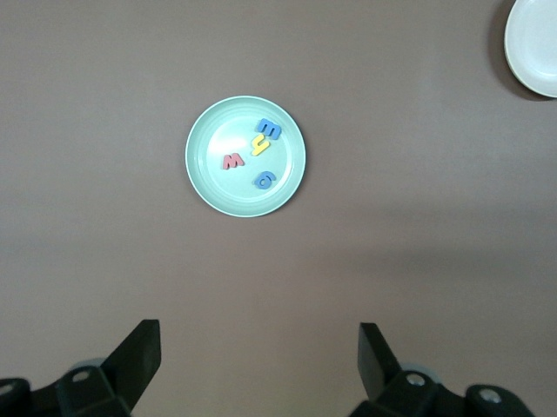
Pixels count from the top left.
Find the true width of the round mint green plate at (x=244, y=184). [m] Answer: About 0.199 m.
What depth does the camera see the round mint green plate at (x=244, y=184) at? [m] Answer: About 0.585 m.
